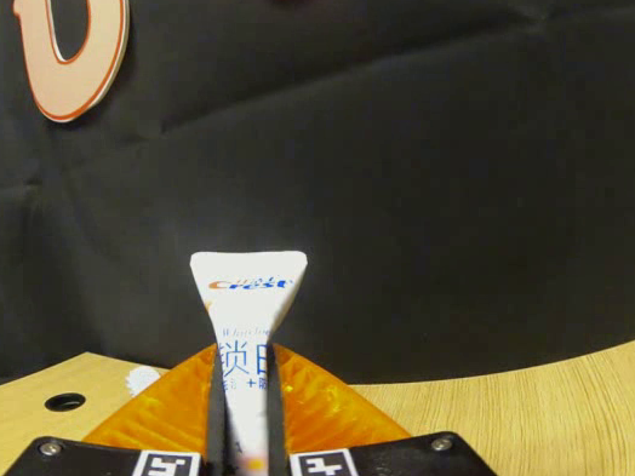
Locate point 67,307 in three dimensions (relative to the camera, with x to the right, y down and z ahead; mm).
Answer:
(-361, 133, 486)

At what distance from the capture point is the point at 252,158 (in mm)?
288

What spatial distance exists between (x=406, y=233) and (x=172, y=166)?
209 mm

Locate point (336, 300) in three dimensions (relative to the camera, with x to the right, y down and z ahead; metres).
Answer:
(0.016, 0.057, 0.307)

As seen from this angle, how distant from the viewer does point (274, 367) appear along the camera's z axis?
0.132m

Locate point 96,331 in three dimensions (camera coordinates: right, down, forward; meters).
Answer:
(-0.303, 0.164, 0.477)

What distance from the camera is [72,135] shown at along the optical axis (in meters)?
0.370

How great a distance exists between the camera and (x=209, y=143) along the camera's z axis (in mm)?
298

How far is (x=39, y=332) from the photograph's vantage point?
0.487 metres

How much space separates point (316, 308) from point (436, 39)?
0.796 ft

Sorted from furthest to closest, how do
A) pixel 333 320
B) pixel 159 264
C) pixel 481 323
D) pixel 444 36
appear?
pixel 159 264 > pixel 333 320 > pixel 481 323 > pixel 444 36

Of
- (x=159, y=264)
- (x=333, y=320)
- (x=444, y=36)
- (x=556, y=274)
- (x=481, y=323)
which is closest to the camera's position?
(x=444, y=36)

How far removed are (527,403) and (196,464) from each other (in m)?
0.269

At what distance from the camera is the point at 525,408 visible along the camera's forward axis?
0.235 metres

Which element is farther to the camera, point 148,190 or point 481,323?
point 148,190

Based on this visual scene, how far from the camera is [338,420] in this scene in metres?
0.099

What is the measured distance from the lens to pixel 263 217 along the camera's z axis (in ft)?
0.999

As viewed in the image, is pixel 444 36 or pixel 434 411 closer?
pixel 444 36

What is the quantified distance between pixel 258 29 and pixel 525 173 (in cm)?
21.9

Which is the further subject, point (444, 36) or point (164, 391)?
point (444, 36)

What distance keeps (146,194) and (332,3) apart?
0.259 metres

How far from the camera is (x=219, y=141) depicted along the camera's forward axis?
29.3cm

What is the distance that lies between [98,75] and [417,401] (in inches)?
18.08
